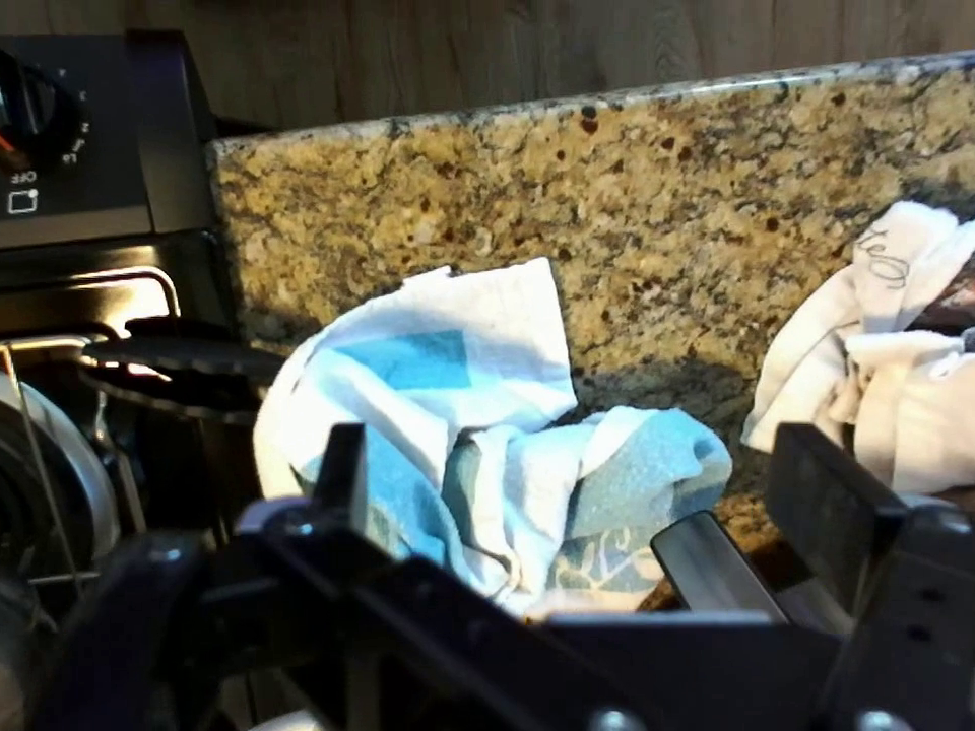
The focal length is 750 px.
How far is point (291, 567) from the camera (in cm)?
10.6
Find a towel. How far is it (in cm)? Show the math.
Position in the image: (529, 504)
Edge pixels: (316, 335), (689, 511)
Apparent size = sqrt((689 - 316)^2 + (511 - 335)^2) = 412 px
Actual size ≈ 20.6 cm
Distance = focal length * actual size / apparent size = 750 * 20.6 / 412 = 37.5 cm
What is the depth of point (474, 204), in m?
0.379
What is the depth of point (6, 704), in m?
0.315
